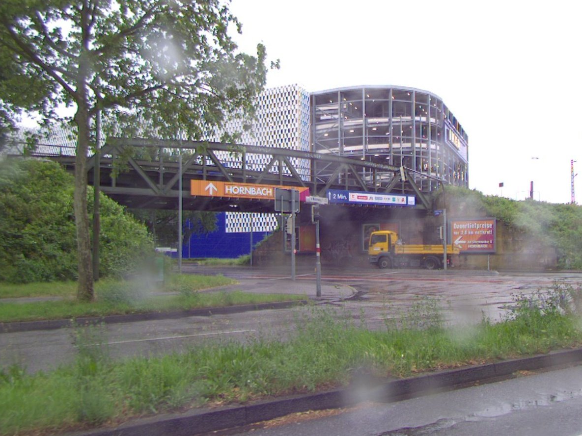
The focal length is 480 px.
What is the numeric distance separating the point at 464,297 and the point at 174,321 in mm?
8426

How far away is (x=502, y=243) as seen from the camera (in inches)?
1536

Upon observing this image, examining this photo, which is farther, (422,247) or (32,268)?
(422,247)

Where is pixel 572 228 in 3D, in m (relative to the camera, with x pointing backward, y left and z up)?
(-41.20, -25.06, -0.87)

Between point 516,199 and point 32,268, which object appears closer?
point 32,268

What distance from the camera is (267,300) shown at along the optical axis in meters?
13.7

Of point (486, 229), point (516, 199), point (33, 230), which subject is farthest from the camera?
point (516, 199)

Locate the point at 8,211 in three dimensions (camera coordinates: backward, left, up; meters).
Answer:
(-24.16, 13.40, 0.25)

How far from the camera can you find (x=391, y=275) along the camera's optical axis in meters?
37.1

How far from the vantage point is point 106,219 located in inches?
996

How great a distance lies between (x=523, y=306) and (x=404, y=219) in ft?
121

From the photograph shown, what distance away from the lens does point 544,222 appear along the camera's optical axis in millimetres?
38431

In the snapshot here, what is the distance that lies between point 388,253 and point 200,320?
26.6m

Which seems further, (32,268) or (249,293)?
(32,268)

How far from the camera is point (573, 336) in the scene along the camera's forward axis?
639cm

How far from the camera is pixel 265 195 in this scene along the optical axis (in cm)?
3578

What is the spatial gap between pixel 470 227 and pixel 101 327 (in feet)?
114

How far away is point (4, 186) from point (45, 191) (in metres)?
1.93

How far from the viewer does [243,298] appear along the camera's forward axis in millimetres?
13404

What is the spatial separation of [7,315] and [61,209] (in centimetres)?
1580

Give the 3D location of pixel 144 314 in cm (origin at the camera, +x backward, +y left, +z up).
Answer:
(-1162, 342, -220)

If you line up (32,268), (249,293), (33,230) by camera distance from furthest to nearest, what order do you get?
(33,230), (32,268), (249,293)

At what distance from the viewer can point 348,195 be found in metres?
38.8
